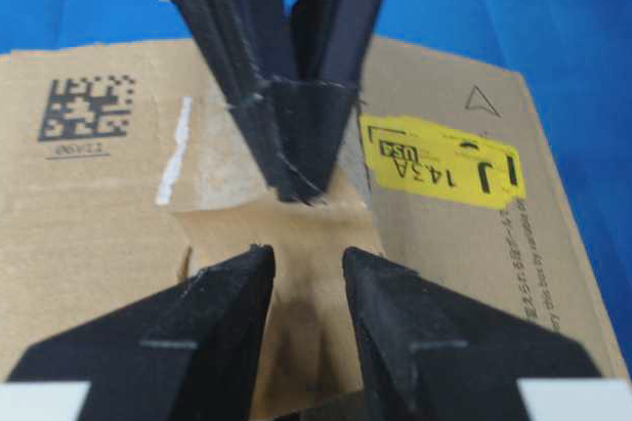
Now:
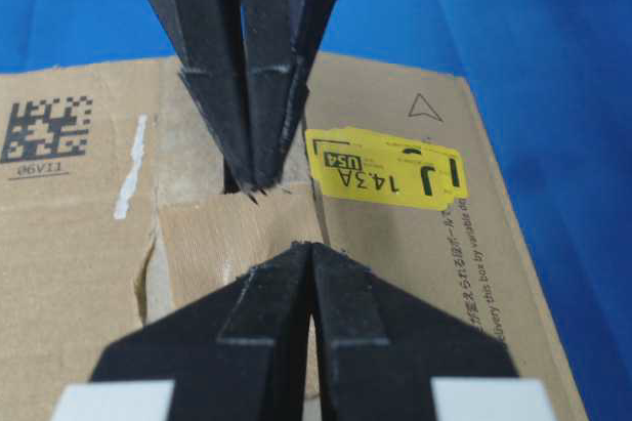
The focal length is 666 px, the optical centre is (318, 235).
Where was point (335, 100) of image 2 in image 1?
[389, 89]
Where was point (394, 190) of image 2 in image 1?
[452, 184]
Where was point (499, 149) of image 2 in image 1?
hidden
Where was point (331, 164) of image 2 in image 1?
[386, 153]
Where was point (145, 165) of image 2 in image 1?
[190, 149]
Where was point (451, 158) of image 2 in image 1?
[508, 155]
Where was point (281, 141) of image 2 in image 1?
moved
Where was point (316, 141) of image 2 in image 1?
[371, 128]
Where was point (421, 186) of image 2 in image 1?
[479, 183]
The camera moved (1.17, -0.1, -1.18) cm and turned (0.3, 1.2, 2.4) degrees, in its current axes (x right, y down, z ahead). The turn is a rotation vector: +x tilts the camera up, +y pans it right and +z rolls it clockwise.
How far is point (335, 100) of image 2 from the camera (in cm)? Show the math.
Match in image 1: (389, 89)
Lens distortion: small
Without the rotation = (389, 89) rotated by (-0.3, -1.2, -2.4) degrees = (369, 90)
Disparity in x = 369 - 335 = 34 px
Pixels from centre = 369 - 318 = 51 px
Depth = (focal length * move right - pixels from centre * move ahead) / disparity = (666 * 1.17 - 51 * (-1.18)) / 34 = (779.22 - (-60.18)) / 34 = 839.4 / 34 = 24.7 cm
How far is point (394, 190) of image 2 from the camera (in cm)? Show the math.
Match in image 1: (452, 184)
Lens distortion: small
Without the rotation = (452, 184) rotated by (-0.3, -1.2, -2.4) degrees = (435, 182)
Disparity in x = 435 - 394 = 41 px
Pixels from centre = 435 - 318 = 117 px
Depth = (focal length * move right - pixels from centre * move ahead) / disparity = (666 * 1.17 - 117 * (-1.18)) / 41 = (779.22 - (-138.06)) / 41 = 917.28 / 41 = 22.4 cm
